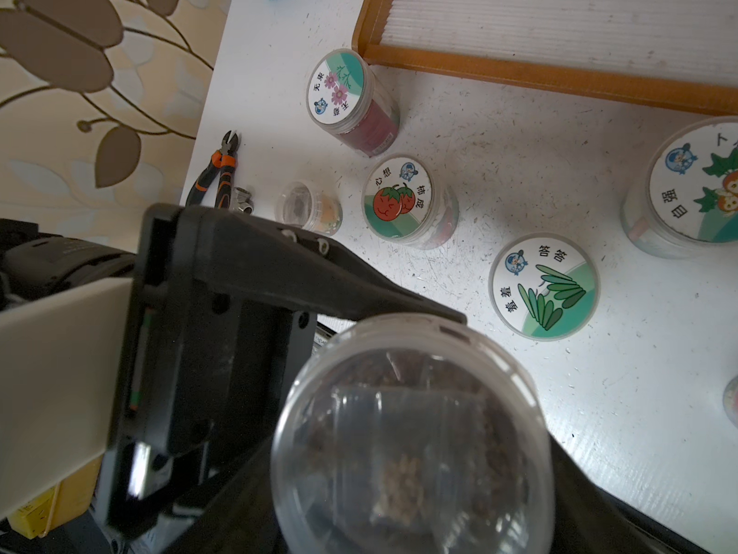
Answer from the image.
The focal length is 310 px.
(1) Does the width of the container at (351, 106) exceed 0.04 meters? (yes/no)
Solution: Yes.
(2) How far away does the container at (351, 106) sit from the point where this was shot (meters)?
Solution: Its depth is about 0.335 meters.
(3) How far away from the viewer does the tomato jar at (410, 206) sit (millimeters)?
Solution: 300 millimeters from the camera.
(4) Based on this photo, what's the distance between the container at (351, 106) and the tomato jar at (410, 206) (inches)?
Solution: Around 5.1 inches.
